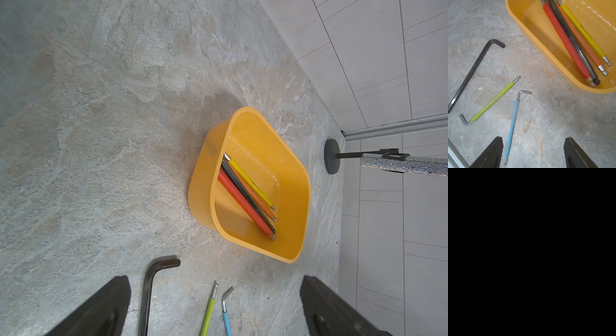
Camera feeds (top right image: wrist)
Relative to my gripper, is the thin blue hex key at (x=512, y=125) on the left or the right? left
